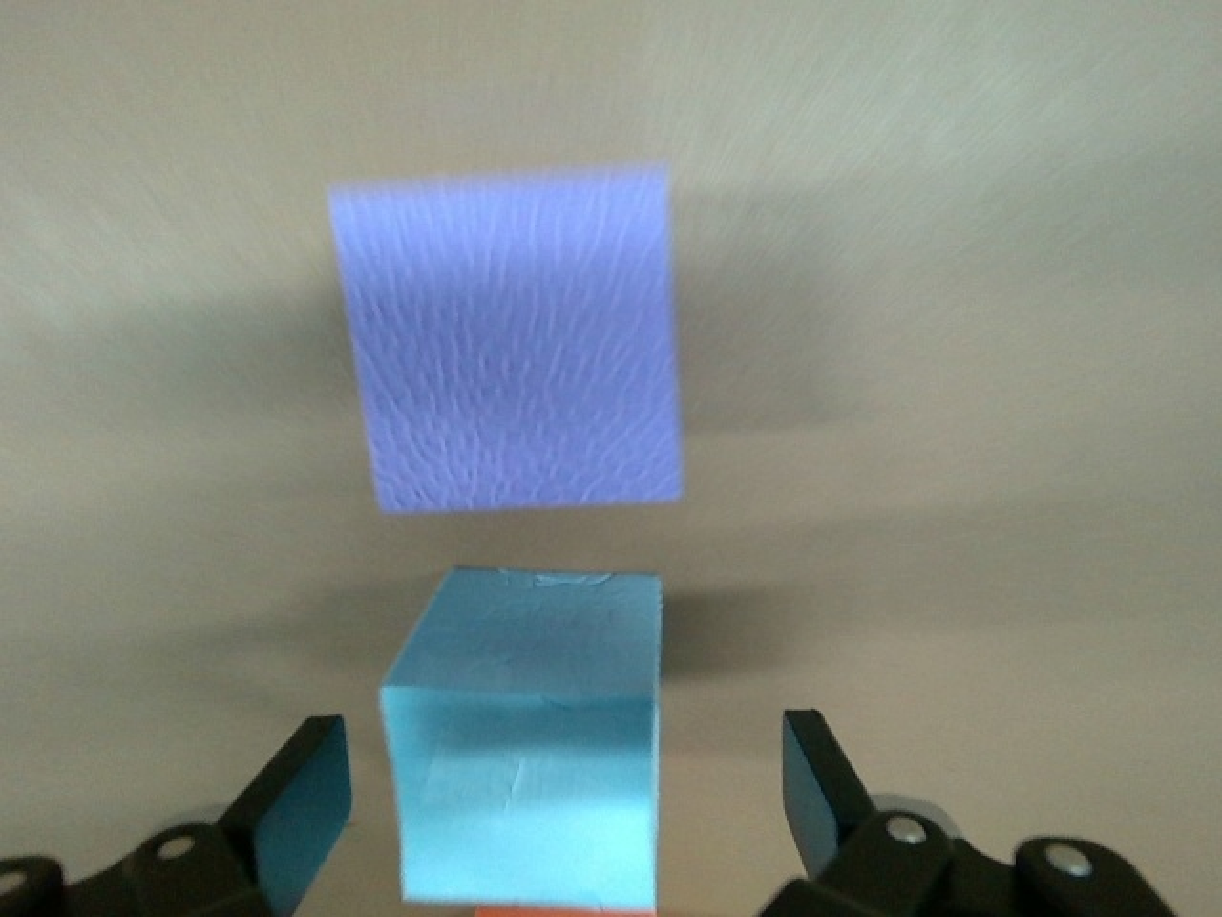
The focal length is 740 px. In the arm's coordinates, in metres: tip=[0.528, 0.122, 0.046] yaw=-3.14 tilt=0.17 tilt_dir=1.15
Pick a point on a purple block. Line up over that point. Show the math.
Purple block: at (510, 319)
Going straight down, the gripper lands at: (567, 730)
Offset right in the image: about -0.020 m
Offset up in the image: about 0.085 m
Image right, in the arm's axes = (cos(yaw), sin(yaw)) = (cos(-3.14), sin(-3.14)) = (-1.000, -0.002)
Image up, in the arm's axes = (-sin(yaw), cos(yaw)) = (0.002, -1.000)
Move = offset right * image right + offset up * image up = -0.020 * (-1.000, -0.002) + 0.085 * (0.002, -1.000) = (0.020, -0.085) m
Goal = tip + move = (0.528, 0.122) + (0.020, -0.085) = (0.548, 0.037) m
Distance to move = sqrt(0.020^2 + (-0.085)^2) = 0.087 m
Lined up already (within 0.02 m)? 0.087 >= 0.02, so no
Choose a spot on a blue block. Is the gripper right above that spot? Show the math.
Blue block: at (520, 692)
Going straight down, the gripper lands at: (567, 730)
Offset right in the image: about -0.008 m
Offset up in the image: about 0.016 m
Image right, in the arm's axes = (cos(yaw), sin(yaw)) = (cos(-3.14), sin(-3.14)) = (-1.000, -0.002)
Image up, in the arm's axes = (-sin(yaw), cos(yaw)) = (0.002, -1.000)
Move = offset right * image right + offset up * image up = -0.008 * (-1.000, -0.002) + 0.016 * (0.002, -1.000) = (0.008, -0.016) m
Goal = tip + move = (0.528, 0.122) + (0.008, -0.016) = (0.536, 0.106) m
Distance to move = sqrt(0.008^2 + (-0.016)^2) = 0.018 m
Lined up (within 0.02 m)? 0.018 < 0.02, so yes
